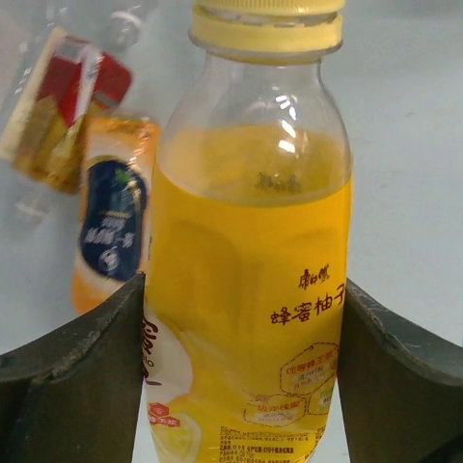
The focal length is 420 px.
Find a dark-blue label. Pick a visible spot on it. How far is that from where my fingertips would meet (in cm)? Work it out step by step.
Where the fingertips would meet: pixel (244, 281), depth ≈ 14.9 cm
Dark-blue label: pixel (111, 238), depth ≈ 35.2 cm
Ahead = object depth − fingertip depth = 35.2 − 14.9 = 20.3 cm
Right of the fingertips ≈ -11.7 cm
Down from the fingertips ≈ -1.2 cm
Distance = √(ahead² + right² + down²) = √(20.3² + (-11.7)² + (-1.2)²) = 23.5 cm
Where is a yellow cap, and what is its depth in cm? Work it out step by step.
Location: (253, 36)
Edges: (192, 27), (341, 27)
Span in the image = 341 − 192 = 149 px
Real span ≈ 2.8 cm
Depth = focal length × real span ÷ span in the image = 420 × 2.8 ÷ 149 = 7.9 cm
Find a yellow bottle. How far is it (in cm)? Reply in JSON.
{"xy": [244, 296], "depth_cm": 10.0}
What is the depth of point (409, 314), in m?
0.329
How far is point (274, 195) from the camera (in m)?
0.088
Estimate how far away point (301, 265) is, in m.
0.096
